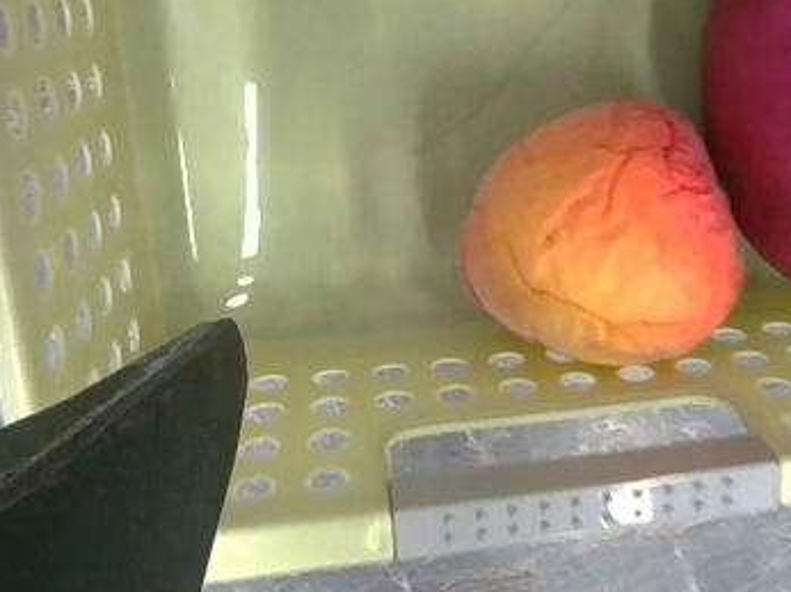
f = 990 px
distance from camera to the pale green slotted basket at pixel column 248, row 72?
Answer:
242 mm
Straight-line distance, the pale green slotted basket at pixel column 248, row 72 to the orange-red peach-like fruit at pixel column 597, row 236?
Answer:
99 mm
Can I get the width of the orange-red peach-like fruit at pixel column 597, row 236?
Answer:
60 mm
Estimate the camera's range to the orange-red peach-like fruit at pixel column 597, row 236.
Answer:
208 mm
